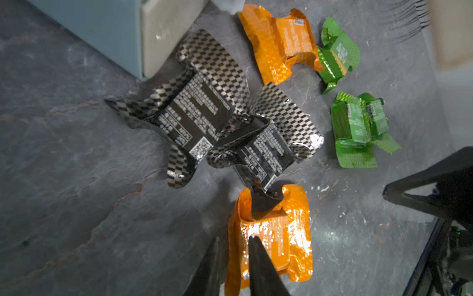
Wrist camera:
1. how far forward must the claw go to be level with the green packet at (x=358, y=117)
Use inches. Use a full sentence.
In the pointing direction, the distance still to close between the jaws and the green packet at (x=358, y=117) is 4.6in.
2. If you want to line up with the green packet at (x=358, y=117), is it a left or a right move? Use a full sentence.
Measured against the claw, the green packet at (x=358, y=117) lies right.
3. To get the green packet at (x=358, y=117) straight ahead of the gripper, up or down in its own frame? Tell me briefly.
Move up.
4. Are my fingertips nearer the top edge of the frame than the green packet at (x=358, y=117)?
No.
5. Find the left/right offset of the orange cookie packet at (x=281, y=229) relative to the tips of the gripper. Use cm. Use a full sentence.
The side offset from the fingertips to the orange cookie packet at (x=281, y=229) works out to 3.2cm to the right.
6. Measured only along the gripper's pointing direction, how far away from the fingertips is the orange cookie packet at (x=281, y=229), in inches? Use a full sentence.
Ignoring sideways offset, the orange cookie packet at (x=281, y=229) is ahead of the fingertips along the gripper's axis by 0.7in.
